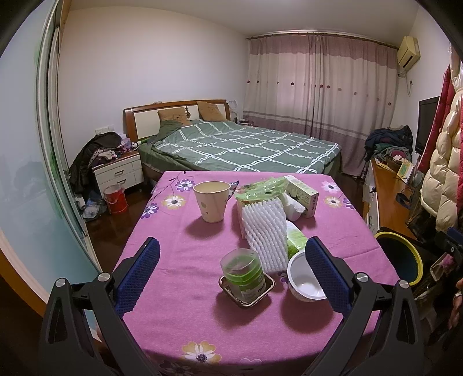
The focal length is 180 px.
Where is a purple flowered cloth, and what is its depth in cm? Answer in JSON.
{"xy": [179, 278], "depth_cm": 27.9}
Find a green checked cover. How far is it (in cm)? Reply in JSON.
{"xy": [246, 147], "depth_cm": 166.9}
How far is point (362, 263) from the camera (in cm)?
28.1
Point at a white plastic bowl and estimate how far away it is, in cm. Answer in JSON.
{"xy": [304, 285], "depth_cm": 25.9}
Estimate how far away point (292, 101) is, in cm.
286.7
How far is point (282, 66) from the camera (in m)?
2.683
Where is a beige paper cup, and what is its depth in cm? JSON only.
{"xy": [212, 200], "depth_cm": 38.8}
